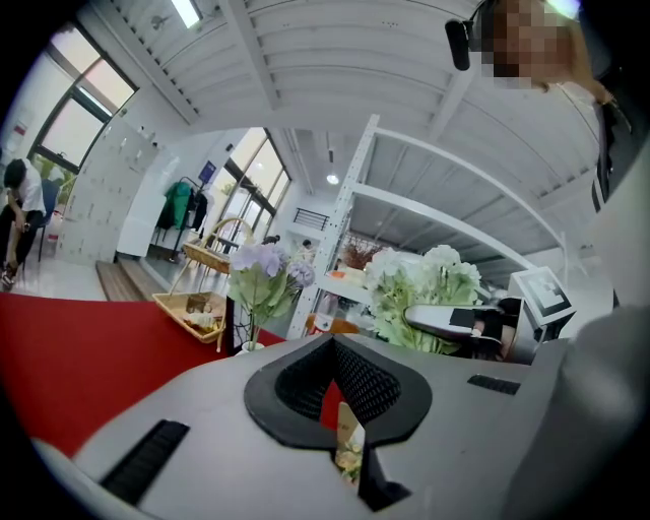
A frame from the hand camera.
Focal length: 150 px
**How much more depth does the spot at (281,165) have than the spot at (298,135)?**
About 1.42 m

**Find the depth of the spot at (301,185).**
About 6.18 m

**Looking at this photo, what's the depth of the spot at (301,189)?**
About 6.28 m

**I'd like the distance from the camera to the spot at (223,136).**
About 2.42 m

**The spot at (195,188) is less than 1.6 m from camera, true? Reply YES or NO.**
NO

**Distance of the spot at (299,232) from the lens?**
About 5.89 m

